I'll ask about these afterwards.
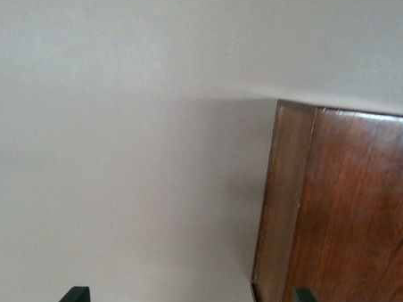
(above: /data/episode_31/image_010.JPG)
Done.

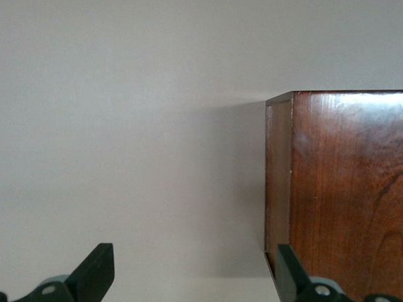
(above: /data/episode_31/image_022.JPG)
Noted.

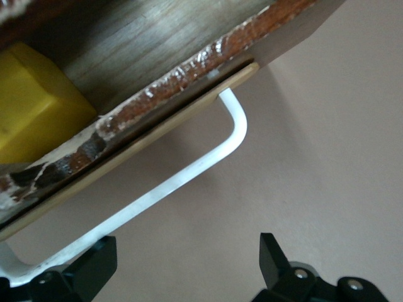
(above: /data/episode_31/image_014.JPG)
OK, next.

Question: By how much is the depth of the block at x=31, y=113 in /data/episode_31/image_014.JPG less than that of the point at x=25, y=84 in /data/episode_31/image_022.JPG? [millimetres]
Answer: 476 millimetres.

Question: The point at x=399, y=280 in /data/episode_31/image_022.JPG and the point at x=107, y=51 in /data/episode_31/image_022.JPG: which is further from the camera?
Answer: The point at x=107, y=51 in /data/episode_31/image_022.JPG.

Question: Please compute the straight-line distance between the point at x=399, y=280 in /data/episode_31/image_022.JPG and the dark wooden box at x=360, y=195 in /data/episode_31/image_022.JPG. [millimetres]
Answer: Approximately 147 millimetres.

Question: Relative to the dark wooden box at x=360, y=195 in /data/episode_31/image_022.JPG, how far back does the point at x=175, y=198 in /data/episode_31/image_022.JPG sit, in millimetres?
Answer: Approximately 236 millimetres.

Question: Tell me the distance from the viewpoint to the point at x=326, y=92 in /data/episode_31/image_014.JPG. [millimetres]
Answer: Approximately 285 millimetres.

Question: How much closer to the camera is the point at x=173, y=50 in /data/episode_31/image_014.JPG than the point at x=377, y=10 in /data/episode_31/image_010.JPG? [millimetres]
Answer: 356 millimetres.

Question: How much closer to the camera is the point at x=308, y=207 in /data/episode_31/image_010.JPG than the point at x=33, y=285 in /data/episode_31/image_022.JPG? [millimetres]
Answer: 276 millimetres.

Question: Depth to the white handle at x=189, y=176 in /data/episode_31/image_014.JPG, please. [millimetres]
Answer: Approximately 133 millimetres.

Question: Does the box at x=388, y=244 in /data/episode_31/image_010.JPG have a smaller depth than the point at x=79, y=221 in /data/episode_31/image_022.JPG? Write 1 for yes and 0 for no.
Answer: 1

